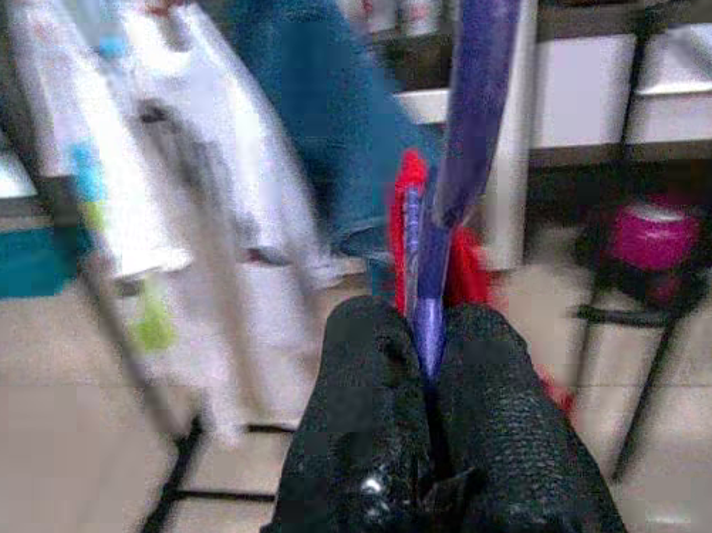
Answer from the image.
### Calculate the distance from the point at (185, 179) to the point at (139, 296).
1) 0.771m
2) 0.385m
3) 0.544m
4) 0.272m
4

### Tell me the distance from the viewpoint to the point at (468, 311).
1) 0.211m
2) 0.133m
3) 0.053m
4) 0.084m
4

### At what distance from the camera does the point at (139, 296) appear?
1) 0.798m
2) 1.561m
1

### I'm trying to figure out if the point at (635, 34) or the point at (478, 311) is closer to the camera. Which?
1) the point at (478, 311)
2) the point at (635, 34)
1

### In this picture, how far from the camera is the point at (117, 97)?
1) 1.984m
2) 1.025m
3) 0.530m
3

